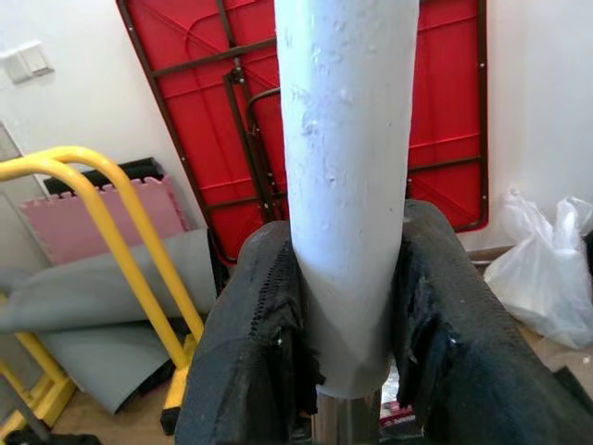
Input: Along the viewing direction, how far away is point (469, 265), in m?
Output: It's 0.072 m away.
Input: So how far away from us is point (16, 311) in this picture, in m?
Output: The camera is 1.036 m from point (16, 311).
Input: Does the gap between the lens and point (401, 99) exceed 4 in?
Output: no
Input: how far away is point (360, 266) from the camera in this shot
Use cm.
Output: Close to 6.8 cm.
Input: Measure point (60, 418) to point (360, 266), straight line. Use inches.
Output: Roughly 57.5 in.
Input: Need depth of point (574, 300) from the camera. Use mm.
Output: 926 mm or so.
